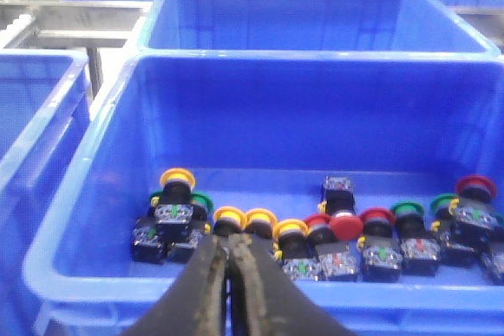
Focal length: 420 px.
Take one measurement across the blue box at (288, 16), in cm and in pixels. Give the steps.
True size ≈ 43.0 cm
Edge pixels: (149, 13), (464, 20)
Apparent size = √((464 - 149)² + (20 - 13)²) = 315 px
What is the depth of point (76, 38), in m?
1.11
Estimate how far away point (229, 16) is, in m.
0.77
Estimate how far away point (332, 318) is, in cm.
7.3
